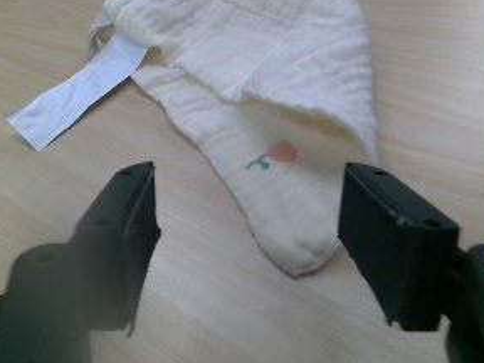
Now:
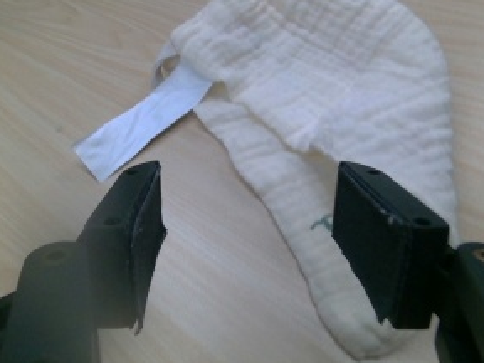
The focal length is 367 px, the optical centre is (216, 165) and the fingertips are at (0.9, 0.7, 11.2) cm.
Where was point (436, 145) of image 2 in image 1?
[355, 80]
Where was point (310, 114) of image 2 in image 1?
[243, 70]
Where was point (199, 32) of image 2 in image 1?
[131, 1]
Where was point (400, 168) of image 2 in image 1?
[323, 98]
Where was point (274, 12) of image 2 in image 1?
out of view
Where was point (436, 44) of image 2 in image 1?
out of view
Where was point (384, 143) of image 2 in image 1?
[307, 79]
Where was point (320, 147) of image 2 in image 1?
[251, 93]
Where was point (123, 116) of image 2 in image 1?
[59, 87]
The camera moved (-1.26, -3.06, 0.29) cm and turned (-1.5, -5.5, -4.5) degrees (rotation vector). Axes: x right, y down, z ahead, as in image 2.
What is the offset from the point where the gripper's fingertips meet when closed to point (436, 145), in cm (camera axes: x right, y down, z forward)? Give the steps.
In image 1: (355, 80)
Lens distortion: small
Without the rotation = (355, 80) rotated by (1.5, 5.5, 4.5) degrees = (405, 79)
Disparity in y = 79 − 145 = -66 px
Pixels from centre = 79 − 165 = -86 px
Depth = (focal length × move down − pixels from centre × move ahead) ÷ disparity = (367 × (-3.06) − (-86) × 0.29) ÷ (-66) = (-1123.02 − (-24.94)) ÷ (-66) = -1098.08 ÷ (-66) = 16.6 cm
Right of the camera = (x − centre x) × depth ÷ focal length = (436 − 216) × 16.6 ÷ 367 = 10.0 cm
Down from the camera = (y − centre y) × depth ÷ focal length = (145 − 165) × 16.6 ÷ 367 = -0.9 cm
From the fingertips = (right, down, depth) − fingertips = (10.0, -0.9, 16.6) − (0.9, 0.7, 11.2) = (9.1, -1.6, 5.4) cm
Is that point where the fingertips would close? no
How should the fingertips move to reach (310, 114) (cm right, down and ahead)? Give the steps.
In image 1: (243, 70)
Lens distortion: small
Without the rotation = (243, 70) rotated by (1.5, 5.5, 4.5) degrees = (287, 62)
Disparity in y = 62 − 114 = -52 px
Pixels from centre = 62 − 165 = -103 px
Depth = (focal length × move down − pixels from centre × move ahead) ÷ disparity = (367 × (-3.06) − (-103) × 0.29) ÷ (-52) = (-1123.02 − (-29.87)) ÷ (-52) = -1093.15 ÷ (-52) = 21.0 cm
Right of the camera = (x − centre x) × depth ÷ focal length = (310 − 216) × 21.0 ÷ 367 = 5.4 cm
Down from the camera = (y − centre y) × depth ÷ focal length = (114 − 165) × 21.0 ÷ 367 = -2.9 cm
From the fingertips = (right, down, depth) − fingertips = (5.4, -2.9, 21.0) − (0.9, 0.7, 11.2) = (4.5, -3.6, 9.8) cm
Is that point where the fingertips would close? no
